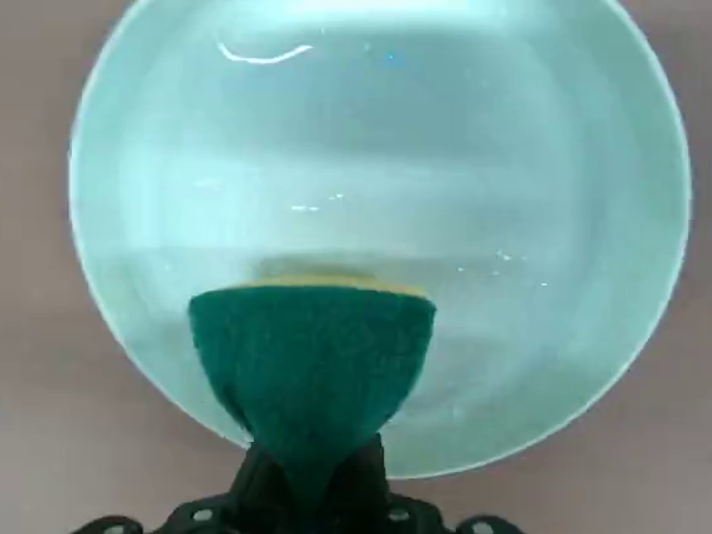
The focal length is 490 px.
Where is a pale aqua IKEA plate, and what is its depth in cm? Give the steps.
Position in the image: (446, 162)
Edge pixels: (75, 237), (687, 237)
Apparent size = 687 - 75 = 612 px
Real size ≈ 18.3 cm
Depth = focal length · real size / apparent size = 490 · 18.3 / 612 = 14.7 cm
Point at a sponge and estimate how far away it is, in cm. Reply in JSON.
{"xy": [309, 364], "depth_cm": 12.6}
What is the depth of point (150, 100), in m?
0.143
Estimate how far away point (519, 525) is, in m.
0.232
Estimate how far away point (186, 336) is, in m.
0.184
